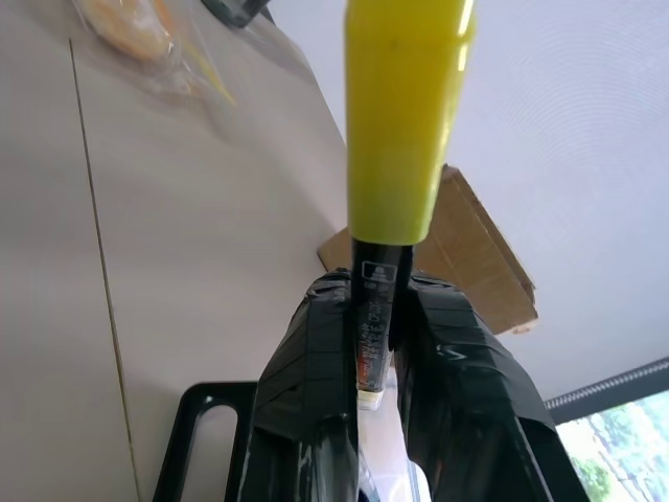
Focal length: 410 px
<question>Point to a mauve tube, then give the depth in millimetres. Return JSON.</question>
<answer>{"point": null, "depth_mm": null}</answer>
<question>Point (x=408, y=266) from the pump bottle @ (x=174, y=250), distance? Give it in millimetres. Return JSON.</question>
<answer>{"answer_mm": null}</answer>
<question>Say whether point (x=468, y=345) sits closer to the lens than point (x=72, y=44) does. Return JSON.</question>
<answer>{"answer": true}</answer>
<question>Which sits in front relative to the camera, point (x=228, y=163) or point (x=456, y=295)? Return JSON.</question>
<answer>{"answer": "point (x=456, y=295)"}</answer>
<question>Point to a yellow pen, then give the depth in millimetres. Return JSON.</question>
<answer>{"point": [402, 105], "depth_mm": 54}</answer>
